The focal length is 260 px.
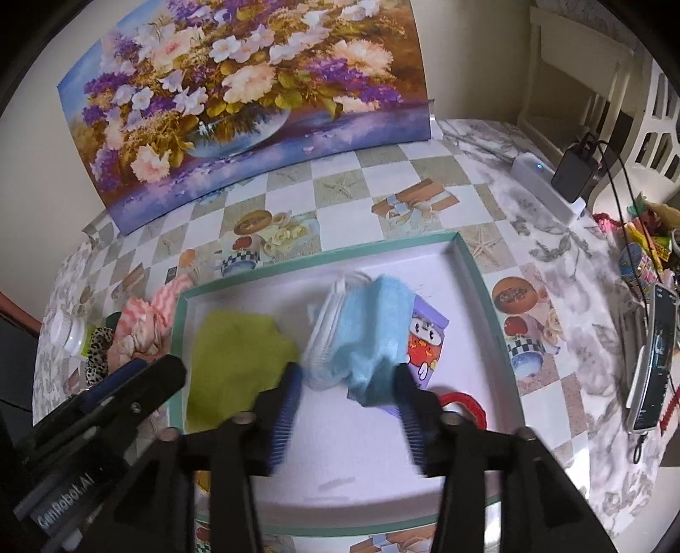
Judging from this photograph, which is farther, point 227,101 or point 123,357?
point 227,101

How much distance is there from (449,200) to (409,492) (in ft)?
0.98

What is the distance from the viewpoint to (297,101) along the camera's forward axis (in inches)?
10.85

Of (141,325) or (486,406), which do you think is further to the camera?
(141,325)

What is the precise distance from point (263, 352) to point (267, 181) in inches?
10.15

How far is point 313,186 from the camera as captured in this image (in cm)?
31.5

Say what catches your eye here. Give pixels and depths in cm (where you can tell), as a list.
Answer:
- purple card (425, 336): 18.0 cm
- checkered tablecloth (340, 187): 30.5 cm
- blue cloth (374, 336)
- red ring (468, 404)
- box (476, 272): 20.3 cm

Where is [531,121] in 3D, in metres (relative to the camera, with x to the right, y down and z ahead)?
(0.389, -0.370, 0.339)

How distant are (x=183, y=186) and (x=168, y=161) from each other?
0.173 feet

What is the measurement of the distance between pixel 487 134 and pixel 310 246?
1.192ft

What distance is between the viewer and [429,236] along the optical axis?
0.730ft

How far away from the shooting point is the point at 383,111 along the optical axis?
296 millimetres

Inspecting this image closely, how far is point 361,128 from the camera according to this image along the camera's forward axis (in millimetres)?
314

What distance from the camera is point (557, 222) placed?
0.24m

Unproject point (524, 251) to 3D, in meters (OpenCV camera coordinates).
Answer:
(0.196, -0.052, 0.232)

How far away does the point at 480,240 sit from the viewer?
246 mm

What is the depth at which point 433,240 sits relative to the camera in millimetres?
228

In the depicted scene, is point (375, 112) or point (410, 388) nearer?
point (410, 388)
